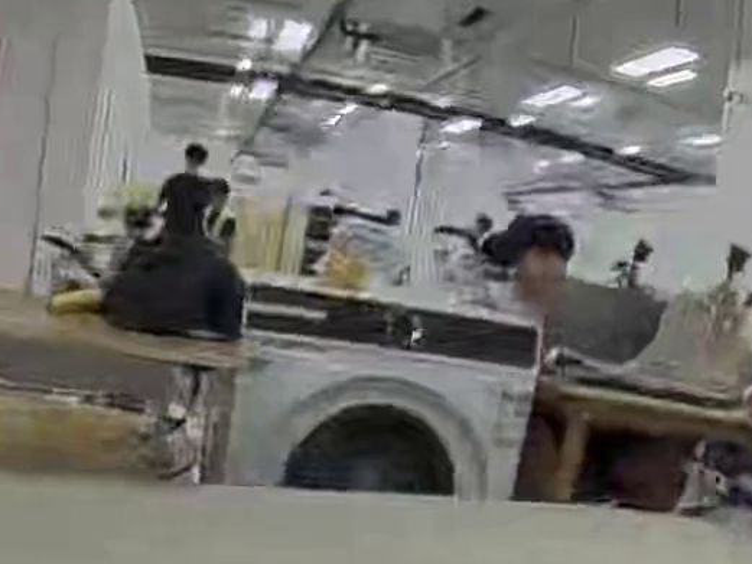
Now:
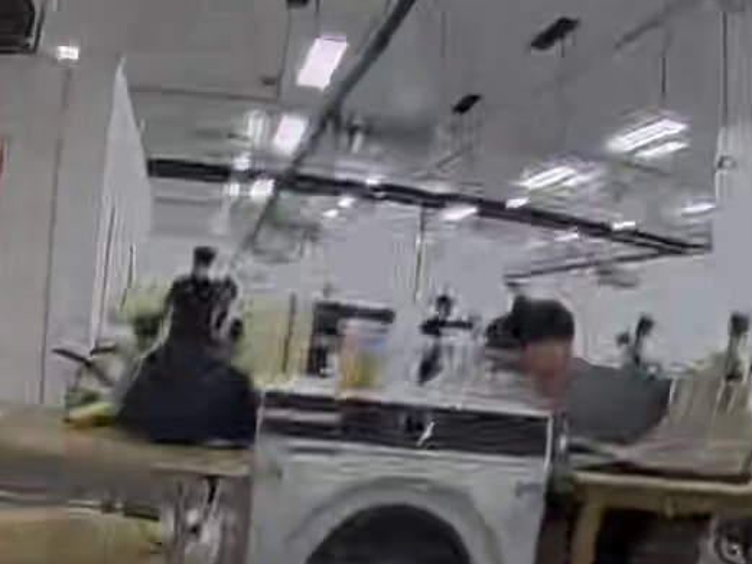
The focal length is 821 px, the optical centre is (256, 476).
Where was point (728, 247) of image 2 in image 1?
[732, 181]
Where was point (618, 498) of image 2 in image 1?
[606, 414]
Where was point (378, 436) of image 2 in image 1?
[367, 336]
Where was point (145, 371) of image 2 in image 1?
[133, 262]
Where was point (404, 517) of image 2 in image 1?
[389, 417]
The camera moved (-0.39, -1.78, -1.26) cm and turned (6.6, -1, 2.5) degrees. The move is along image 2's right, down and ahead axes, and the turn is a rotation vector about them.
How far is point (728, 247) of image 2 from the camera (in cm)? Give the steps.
Match in image 1: (732, 181)
Lens distortion: too large to triangulate
Depth ≈ 605.6 cm
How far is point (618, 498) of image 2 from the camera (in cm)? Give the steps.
Match in image 1: (606, 414)
Lens distortion: too large to triangulate
Depth ≈ 157.5 cm
